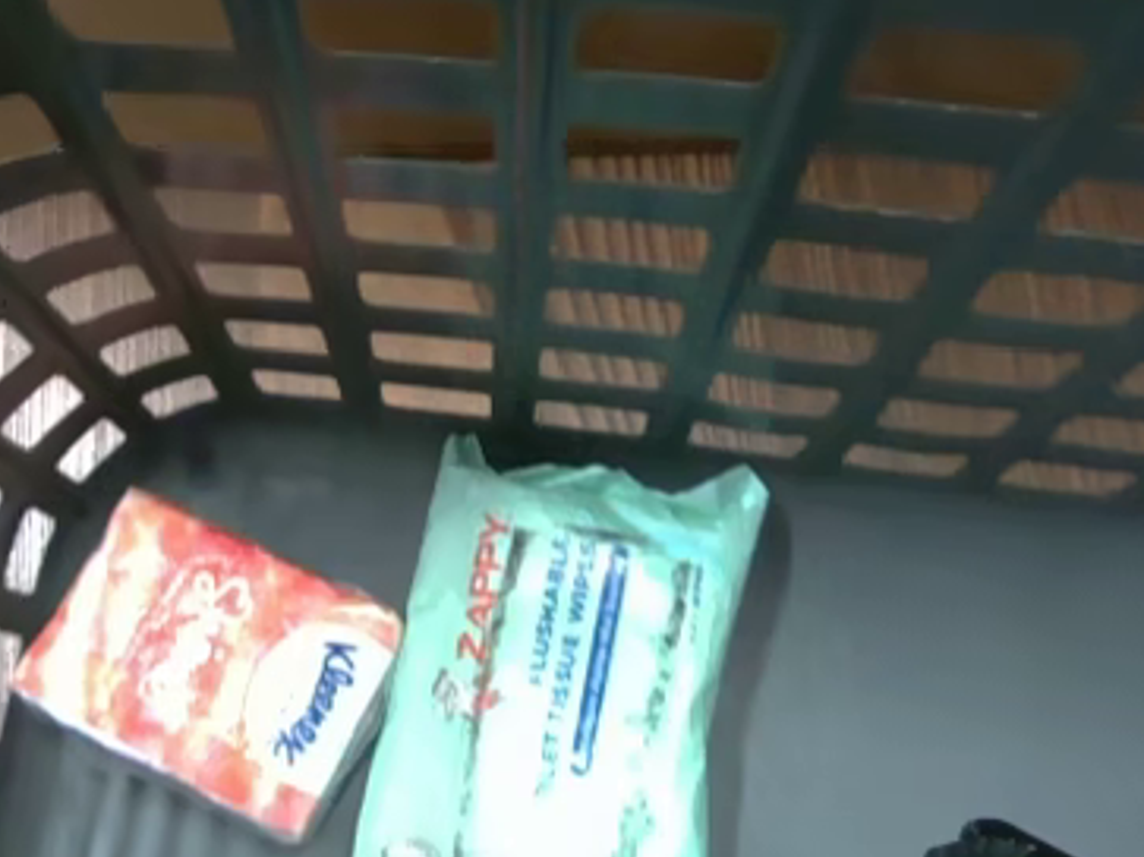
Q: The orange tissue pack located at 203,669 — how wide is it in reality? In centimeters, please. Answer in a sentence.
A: The real-world width of the orange tissue pack located at 203,669 is close to 7.4 cm.
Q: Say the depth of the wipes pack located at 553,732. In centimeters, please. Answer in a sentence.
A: The wipes pack located at 553,732 sits 22.3 cm from the camera.
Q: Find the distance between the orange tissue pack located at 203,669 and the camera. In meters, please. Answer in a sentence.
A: Along the camera's viewing axis, the orange tissue pack located at 203,669 is 0.226 m out.
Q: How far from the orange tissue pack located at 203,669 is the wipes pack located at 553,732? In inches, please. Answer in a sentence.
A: The direct distance between the wipes pack located at 553,732 and the orange tissue pack located at 203,669 works out to 3.1 in.
